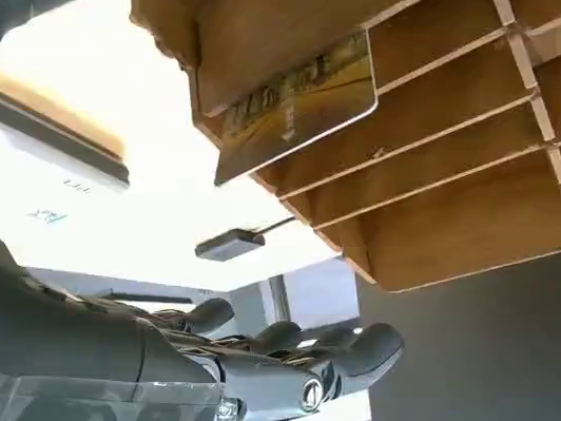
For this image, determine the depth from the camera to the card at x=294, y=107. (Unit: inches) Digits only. 5.3
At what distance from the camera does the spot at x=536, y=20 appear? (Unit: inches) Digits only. 5.2
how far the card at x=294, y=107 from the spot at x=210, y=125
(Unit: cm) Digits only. 4.4
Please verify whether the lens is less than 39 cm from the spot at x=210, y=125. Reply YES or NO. YES
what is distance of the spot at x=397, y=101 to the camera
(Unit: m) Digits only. 0.175
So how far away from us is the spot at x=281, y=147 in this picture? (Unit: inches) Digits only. 5.0
